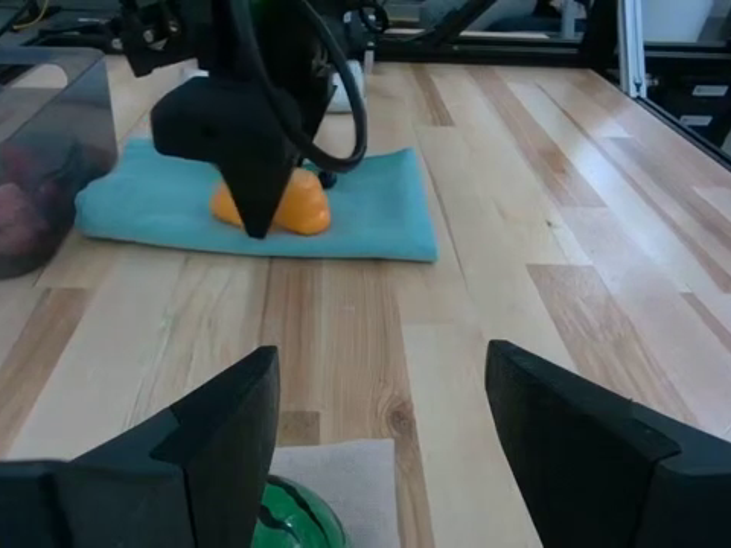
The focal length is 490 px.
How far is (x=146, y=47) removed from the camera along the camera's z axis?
0.821 feet

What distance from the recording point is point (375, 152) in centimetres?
45.0

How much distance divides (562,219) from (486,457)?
22.4 centimetres

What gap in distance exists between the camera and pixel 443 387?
0.246 metres

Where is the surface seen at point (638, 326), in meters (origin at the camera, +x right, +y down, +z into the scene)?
(0.157, 0.030, 0.292)

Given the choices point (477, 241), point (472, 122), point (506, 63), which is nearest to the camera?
point (477, 241)

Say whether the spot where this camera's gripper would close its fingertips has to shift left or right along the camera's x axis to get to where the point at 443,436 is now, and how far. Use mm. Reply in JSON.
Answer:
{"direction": "right", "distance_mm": 32}

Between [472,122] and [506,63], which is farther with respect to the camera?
[506,63]

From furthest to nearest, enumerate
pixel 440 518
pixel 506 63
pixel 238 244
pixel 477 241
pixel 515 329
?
1. pixel 506 63
2. pixel 477 241
3. pixel 238 244
4. pixel 515 329
5. pixel 440 518

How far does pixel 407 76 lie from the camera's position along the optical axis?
62.7 centimetres

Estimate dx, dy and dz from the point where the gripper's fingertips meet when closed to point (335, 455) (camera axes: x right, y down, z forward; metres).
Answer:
(-0.015, 0.048, 0.074)

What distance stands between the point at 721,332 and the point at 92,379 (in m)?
0.343

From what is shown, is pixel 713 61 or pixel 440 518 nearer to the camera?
pixel 440 518

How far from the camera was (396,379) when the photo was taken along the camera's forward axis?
0.247 m

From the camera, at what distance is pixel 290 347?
25.9cm

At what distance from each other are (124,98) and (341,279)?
37.9cm

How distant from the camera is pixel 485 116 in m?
0.539

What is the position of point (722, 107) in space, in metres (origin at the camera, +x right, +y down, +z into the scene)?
(0.523, -0.245, 0.754)

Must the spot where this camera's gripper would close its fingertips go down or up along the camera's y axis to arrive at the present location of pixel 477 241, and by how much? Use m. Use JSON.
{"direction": "up", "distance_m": 0.043}

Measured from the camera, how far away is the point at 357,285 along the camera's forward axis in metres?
0.302

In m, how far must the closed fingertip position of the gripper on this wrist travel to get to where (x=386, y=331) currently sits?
0.164

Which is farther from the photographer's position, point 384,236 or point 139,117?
point 139,117

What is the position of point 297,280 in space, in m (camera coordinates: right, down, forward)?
(-0.042, 0.004, 0.301)

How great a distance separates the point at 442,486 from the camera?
206 mm

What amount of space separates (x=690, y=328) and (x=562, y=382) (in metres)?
0.260

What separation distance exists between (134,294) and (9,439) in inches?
3.93

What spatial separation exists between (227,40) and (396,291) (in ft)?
0.539
